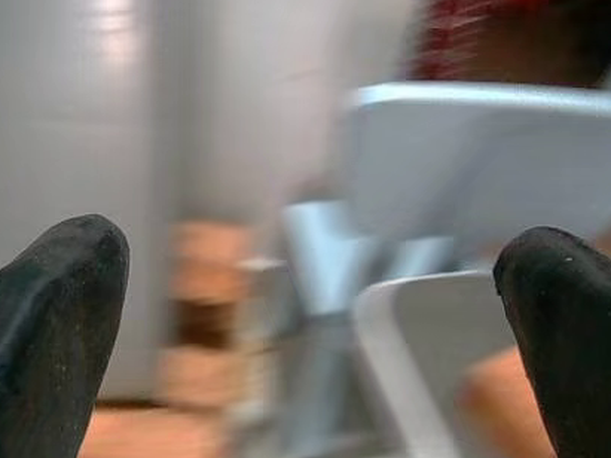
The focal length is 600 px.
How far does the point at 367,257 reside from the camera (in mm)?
735

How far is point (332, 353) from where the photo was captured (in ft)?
2.755

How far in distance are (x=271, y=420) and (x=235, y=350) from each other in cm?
15.0

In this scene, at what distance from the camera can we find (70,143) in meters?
0.506

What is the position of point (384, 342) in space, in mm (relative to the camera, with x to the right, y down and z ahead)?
(79, 115, 617)

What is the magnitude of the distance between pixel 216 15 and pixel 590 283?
0.870m

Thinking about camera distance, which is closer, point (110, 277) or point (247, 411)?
point (110, 277)

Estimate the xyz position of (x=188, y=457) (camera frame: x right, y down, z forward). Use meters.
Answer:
(-0.147, 0.284, 0.738)

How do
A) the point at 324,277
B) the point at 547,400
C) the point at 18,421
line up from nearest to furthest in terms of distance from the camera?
the point at 18,421, the point at 547,400, the point at 324,277

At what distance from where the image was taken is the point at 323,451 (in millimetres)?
914

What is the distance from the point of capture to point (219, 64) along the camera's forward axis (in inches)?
35.99

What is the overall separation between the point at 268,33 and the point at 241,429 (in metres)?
0.595

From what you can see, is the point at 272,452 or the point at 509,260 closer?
the point at 509,260

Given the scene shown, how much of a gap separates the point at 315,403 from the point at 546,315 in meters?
0.820

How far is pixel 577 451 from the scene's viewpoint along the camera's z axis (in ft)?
0.271

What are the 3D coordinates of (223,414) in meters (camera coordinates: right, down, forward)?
(-0.108, 0.241, 0.778)

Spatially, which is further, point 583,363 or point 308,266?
point 308,266

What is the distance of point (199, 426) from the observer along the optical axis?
0.765 meters

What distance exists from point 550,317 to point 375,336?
546 mm

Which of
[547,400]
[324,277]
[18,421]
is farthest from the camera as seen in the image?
[324,277]

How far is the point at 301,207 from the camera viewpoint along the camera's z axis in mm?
974

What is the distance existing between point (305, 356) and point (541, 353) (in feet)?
2.578

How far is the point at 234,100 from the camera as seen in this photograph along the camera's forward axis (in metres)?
0.951
